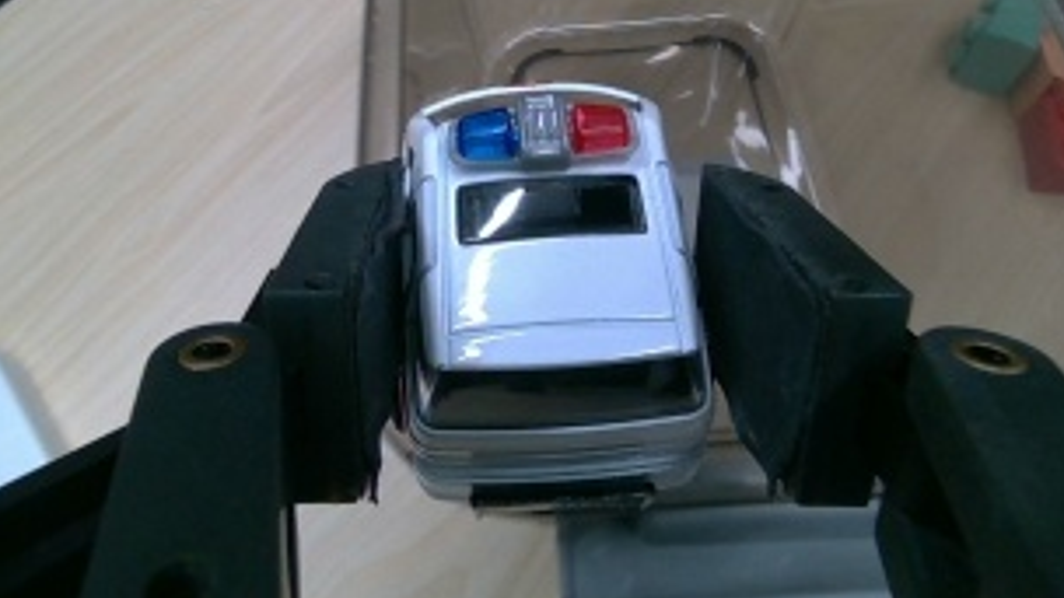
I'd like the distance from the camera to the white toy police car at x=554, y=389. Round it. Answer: Estimated at 9 cm.
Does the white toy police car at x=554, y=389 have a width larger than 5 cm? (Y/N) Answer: N.
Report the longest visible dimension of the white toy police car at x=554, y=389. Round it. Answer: Roughly 5 cm.
